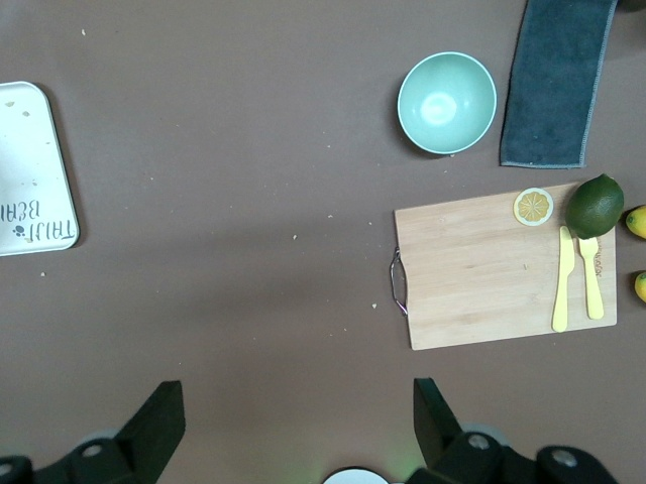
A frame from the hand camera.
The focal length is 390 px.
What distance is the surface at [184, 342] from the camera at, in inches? 26.7 inches.
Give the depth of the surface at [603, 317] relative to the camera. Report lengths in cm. 62.0 centimetres.
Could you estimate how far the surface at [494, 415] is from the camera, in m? 0.674 metres.
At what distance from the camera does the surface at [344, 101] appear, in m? 0.587 metres.
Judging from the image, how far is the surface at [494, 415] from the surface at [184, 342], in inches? 21.8 inches.
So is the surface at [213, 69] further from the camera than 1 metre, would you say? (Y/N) N.
